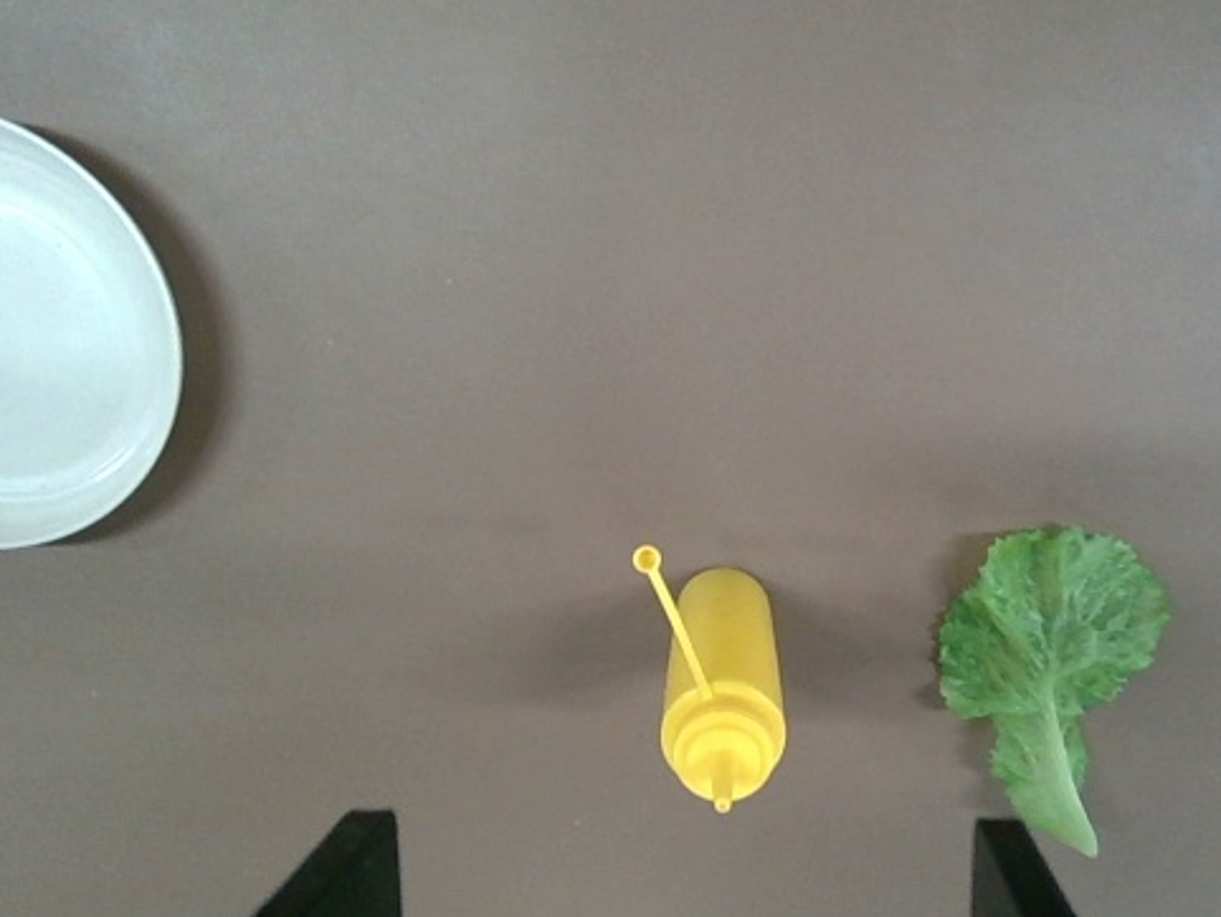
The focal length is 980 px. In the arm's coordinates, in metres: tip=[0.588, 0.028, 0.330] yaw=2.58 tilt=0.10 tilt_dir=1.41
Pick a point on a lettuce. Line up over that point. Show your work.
Lettuce: at (1052, 637)
Spot straight below the gripper: (703, 466)
Offset right in the picture ≈ 0.174 m
Offset up in the picture ≈ -0.089 m
Picture right, in the arm's axes = (cos(yaw), sin(yaw)) = (cos(2.58), sin(2.58)) = (-0.846, 0.533)
Picture up, in the arm's axes = (-sin(yaw), cos(yaw)) = (-0.533, -0.846)
Move = offset right × picture right + offset up × picture up = 0.174 × (-0.846, 0.533) + (-0.089) × (-0.533, -0.846) = (-0.100, 0.168) m
New position = tip + move = (0.588, 0.028) + (-0.100, 0.168) = (0.488, 0.196) m
Distance to move = √((-0.100)² + 0.168²) = 0.196 m
Lined up before moving (within 0.02 m)? 0.196 ≥ 0.02, so no
